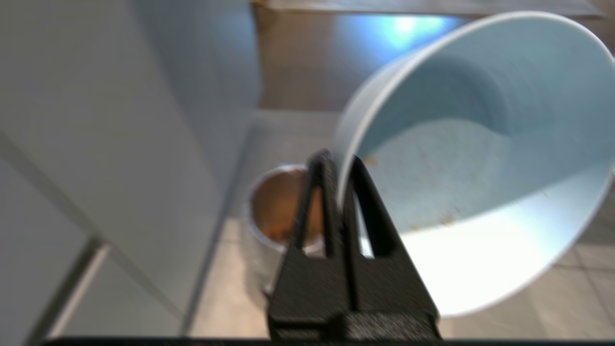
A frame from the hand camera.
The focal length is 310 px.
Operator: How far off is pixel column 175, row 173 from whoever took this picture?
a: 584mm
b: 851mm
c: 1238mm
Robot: a
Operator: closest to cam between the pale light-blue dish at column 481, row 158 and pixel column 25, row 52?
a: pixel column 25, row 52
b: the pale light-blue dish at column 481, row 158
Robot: b
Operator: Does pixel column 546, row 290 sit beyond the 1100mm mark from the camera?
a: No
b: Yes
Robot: a
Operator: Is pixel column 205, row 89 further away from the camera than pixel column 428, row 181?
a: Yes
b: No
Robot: a
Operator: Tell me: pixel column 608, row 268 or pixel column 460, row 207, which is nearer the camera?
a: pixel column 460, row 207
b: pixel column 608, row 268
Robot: a
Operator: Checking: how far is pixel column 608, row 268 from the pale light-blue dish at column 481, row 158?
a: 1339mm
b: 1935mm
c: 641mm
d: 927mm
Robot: d
